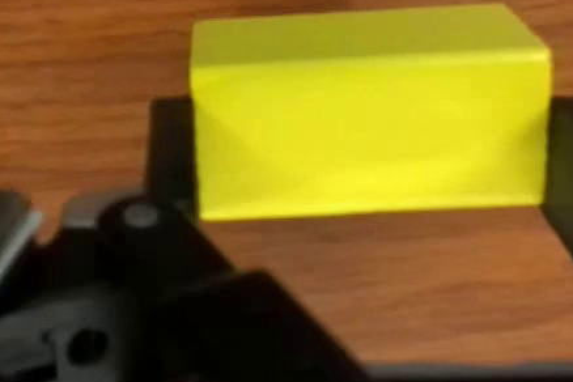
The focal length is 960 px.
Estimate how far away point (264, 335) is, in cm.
9.1
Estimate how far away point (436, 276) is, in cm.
25.0
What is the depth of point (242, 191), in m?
0.169
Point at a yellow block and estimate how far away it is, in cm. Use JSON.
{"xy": [373, 109], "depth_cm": 16.5}
